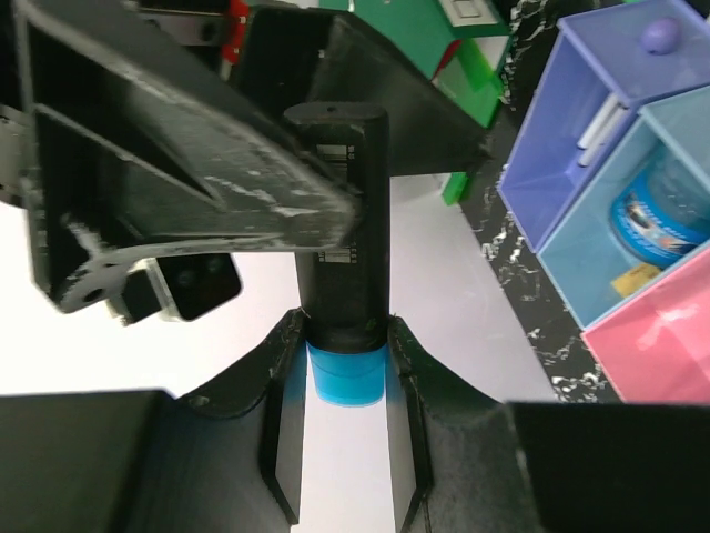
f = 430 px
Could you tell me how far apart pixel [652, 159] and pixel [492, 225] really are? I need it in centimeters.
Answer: 34.8 cm
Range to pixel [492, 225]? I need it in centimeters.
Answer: 59.6 cm
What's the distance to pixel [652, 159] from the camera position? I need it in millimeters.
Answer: 248 mm
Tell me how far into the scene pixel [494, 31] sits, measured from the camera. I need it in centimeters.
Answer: 40.5 cm
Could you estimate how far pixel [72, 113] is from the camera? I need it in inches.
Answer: 3.9 in
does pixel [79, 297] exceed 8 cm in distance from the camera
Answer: yes
